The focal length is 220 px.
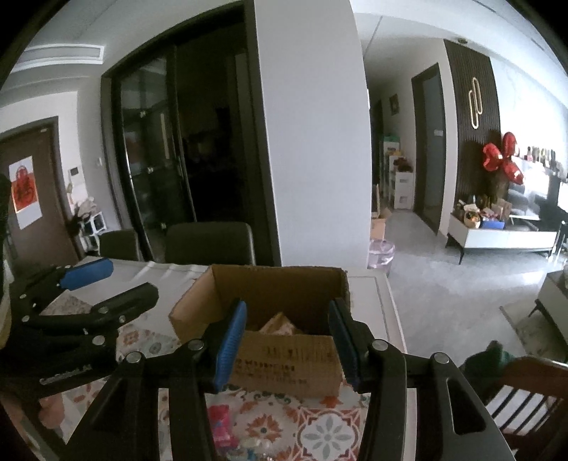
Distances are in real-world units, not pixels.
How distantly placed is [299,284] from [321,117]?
1.056 meters

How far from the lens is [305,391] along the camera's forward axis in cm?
26.3

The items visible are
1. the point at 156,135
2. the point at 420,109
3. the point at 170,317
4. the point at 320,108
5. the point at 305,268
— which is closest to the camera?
the point at 170,317

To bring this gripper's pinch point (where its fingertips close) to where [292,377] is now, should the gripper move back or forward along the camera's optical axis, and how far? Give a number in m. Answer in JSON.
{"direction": "forward", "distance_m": 0.118}

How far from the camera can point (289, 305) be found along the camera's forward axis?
374 millimetres

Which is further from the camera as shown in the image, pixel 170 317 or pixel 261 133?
pixel 261 133

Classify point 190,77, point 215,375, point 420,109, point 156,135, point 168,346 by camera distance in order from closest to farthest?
1. point 215,375
2. point 168,346
3. point 190,77
4. point 156,135
5. point 420,109

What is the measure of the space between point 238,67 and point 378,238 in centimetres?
172.5

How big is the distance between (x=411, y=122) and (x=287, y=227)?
9.242 ft

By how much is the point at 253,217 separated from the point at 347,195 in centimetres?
69.7

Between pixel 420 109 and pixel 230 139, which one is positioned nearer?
pixel 230 139

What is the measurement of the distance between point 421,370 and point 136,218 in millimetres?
2224

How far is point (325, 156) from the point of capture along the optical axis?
115.6 centimetres

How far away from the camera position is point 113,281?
24.43 inches

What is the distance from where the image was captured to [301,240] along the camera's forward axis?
141.9cm

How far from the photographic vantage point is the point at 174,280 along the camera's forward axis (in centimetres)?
60.3

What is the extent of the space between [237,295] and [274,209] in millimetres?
1014

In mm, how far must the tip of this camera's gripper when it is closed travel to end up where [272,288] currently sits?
240

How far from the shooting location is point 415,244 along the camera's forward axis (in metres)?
2.108

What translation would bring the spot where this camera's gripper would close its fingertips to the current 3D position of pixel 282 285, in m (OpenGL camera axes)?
(-0.010, -0.032, -0.230)

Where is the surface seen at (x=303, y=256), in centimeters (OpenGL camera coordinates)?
(10.6, -8.5, -147.4)

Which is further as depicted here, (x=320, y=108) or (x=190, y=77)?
(x=190, y=77)

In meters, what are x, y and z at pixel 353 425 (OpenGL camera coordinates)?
(0.093, -0.257, -0.220)

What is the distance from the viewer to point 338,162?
116.0 cm

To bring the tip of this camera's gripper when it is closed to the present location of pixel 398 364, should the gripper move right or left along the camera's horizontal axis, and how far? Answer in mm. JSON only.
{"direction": "right", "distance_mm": 39}

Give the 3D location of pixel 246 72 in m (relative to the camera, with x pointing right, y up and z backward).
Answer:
(-0.265, 1.118, -1.086)

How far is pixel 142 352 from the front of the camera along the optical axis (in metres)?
0.354
